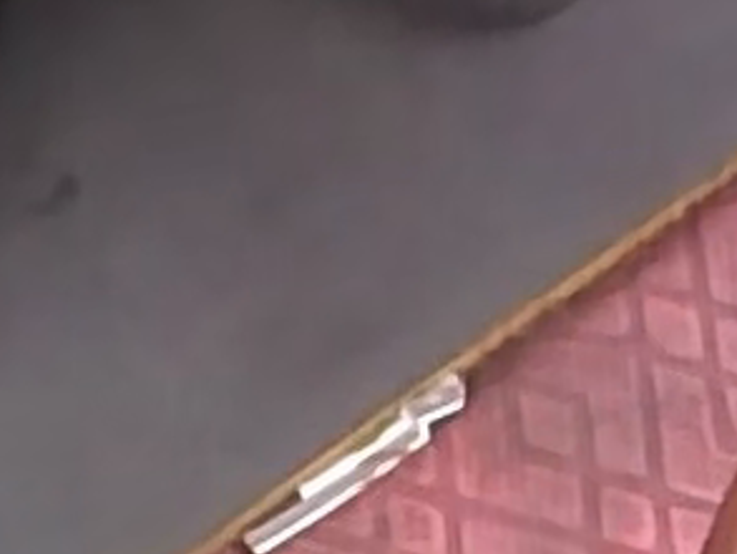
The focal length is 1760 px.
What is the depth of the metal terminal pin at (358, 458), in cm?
58.0
